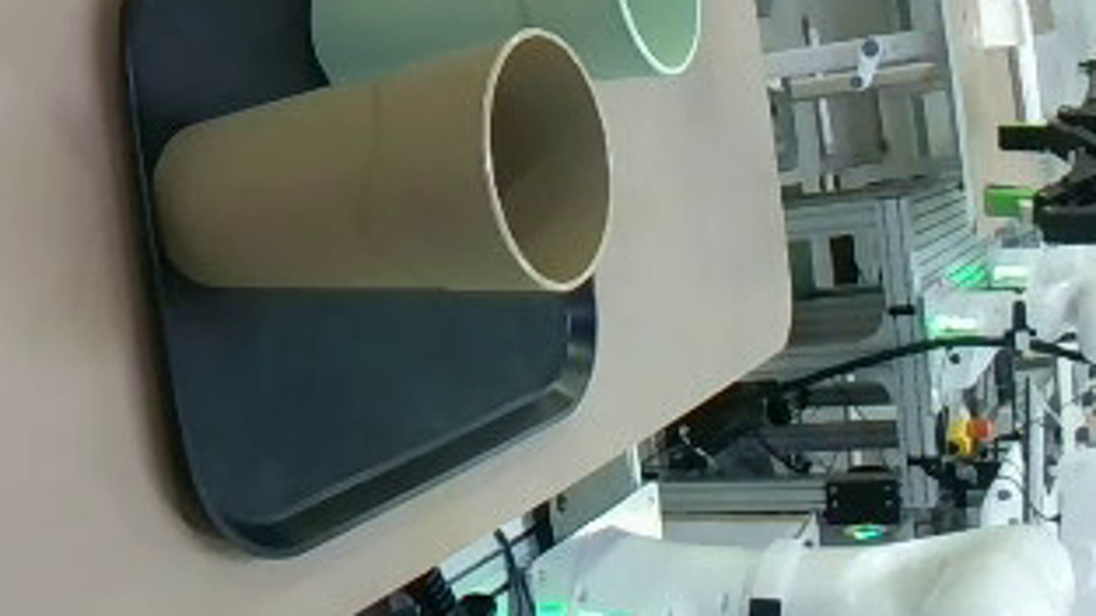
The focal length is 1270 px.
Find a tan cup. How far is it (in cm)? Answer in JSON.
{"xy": [449, 169], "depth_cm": 38.7}
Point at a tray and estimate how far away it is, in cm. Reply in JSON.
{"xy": [316, 404], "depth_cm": 54.8}
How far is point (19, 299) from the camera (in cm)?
42.2
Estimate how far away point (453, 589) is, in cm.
87.1
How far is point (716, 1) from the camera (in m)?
1.014
